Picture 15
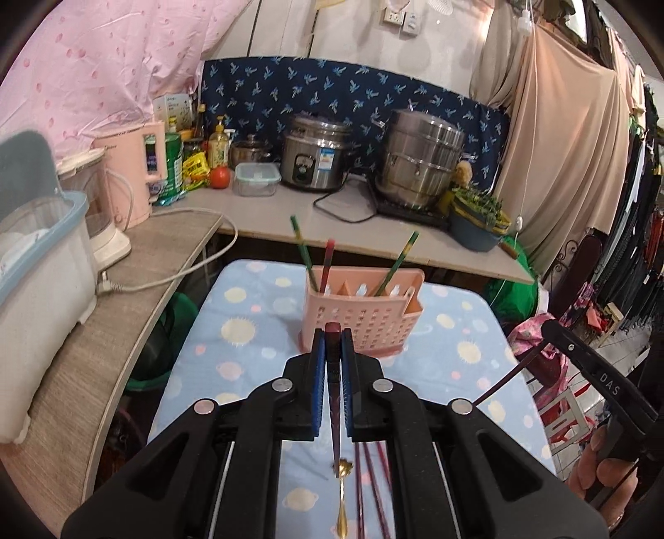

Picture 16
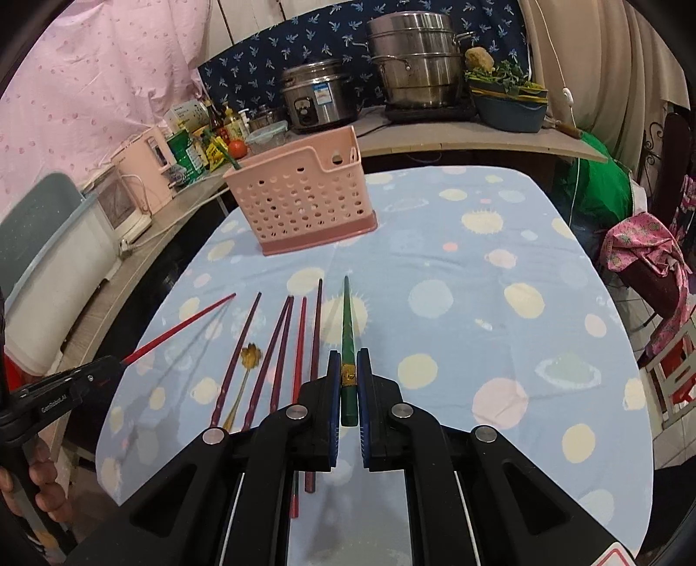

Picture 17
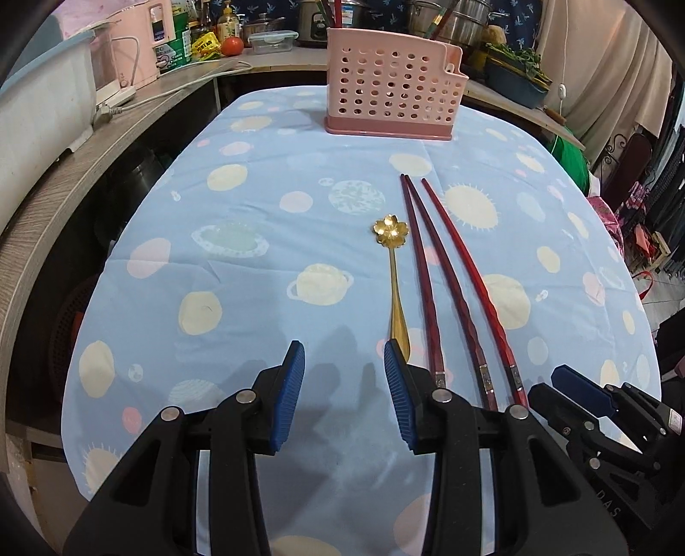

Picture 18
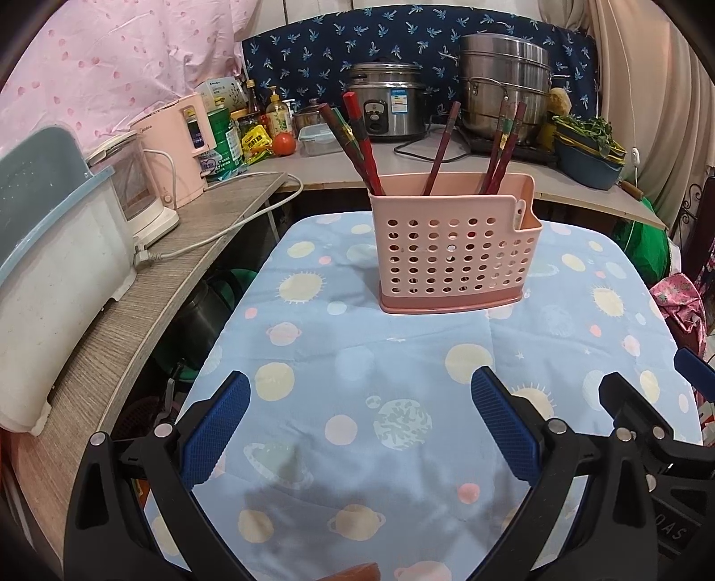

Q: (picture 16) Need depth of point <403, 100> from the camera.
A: 64 centimetres
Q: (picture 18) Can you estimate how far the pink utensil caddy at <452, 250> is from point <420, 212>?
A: 5 centimetres
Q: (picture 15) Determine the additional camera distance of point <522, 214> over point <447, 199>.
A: 17 centimetres
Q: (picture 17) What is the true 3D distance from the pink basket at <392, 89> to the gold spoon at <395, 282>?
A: 25 centimetres
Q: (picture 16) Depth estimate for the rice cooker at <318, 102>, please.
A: 72 centimetres
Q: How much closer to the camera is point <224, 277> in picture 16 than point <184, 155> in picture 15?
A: 36 centimetres
